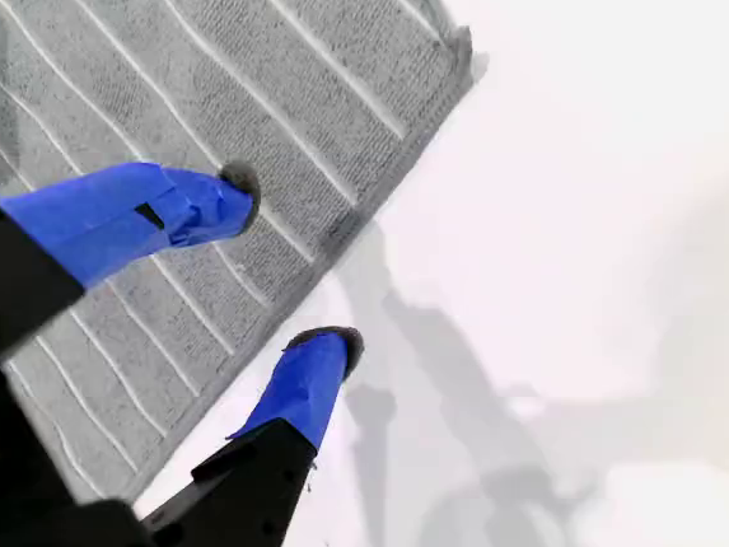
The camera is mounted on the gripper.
Distance of the surface at (215, 506) from the lens?
[A] 23 millimeters
[B] 44 millimeters
[C] 83 millimeters
[C]
Distance of the surface at (438, 392) from the lens?
[A] 40 millimeters
[B] 19 millimeters
[C] 182 millimeters
[D] 85 millimeters
[C]
please estimate depth for the surface at (181, 131)
[A] 837 millimeters
[B] 213 millimeters
[C] 530 millimeters
[D] 336 millimeters
[B]
